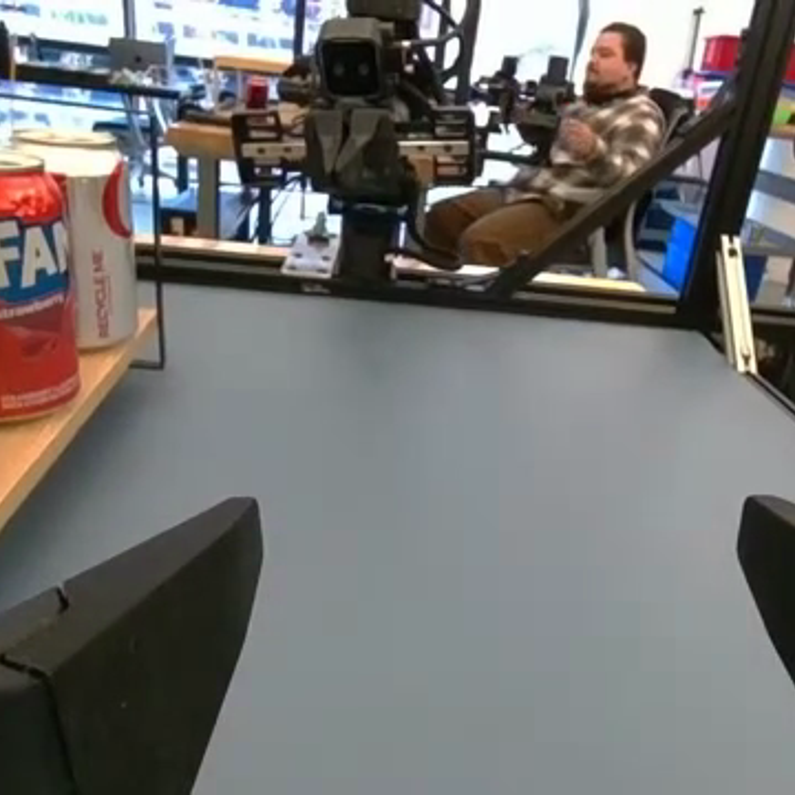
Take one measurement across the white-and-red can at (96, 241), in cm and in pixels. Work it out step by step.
True size ≈ 12.7 cm
Endpoints: (61, 131), (128, 337)
Apparent size = sqrt((128 - 61)^2 + (337 - 131)^2) = 217 px
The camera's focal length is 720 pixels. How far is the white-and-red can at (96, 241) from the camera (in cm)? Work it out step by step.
Distance = focal length * true size / apparent size = 720 * 12.7 / 217 = 42.1 cm
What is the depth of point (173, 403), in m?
0.493
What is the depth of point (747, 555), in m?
0.105
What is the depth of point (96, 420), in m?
0.459
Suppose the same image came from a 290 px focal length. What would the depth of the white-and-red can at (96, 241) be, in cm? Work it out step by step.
Distance = focal length * true size / apparent size = 290 * 12.7 / 217 = 17.0 cm
